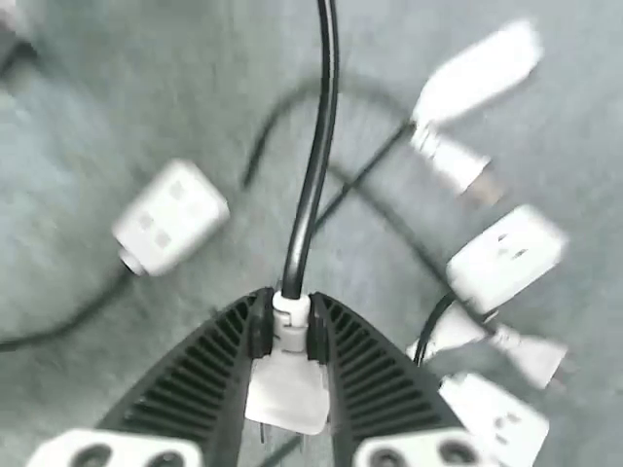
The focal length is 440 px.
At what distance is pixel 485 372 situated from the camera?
0.243 m

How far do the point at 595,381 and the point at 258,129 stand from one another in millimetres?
234

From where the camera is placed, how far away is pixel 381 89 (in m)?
0.242

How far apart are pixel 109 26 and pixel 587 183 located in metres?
0.275

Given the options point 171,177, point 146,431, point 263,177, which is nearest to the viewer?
point 146,431

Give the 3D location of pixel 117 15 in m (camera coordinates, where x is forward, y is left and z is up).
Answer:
(0.234, 0.108, 0.116)

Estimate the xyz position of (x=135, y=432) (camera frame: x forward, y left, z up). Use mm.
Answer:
(77, 32, -35)

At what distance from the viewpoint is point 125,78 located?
0.234 m

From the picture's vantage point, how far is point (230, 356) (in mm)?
101

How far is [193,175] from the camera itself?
21.9cm

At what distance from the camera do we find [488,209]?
246mm

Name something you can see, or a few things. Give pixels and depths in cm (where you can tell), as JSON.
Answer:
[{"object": "bench", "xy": [117, 96], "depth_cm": 23.4}, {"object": "nearby socket", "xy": [169, 215], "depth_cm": 21.6}, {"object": "white plug", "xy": [286, 388]}]

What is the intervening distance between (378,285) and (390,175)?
6.1 centimetres

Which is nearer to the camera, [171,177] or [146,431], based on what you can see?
[146,431]

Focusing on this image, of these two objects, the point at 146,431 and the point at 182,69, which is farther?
the point at 182,69

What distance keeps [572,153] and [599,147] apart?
0.016 m

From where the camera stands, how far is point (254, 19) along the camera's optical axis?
238 mm

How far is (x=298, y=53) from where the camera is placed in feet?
0.784
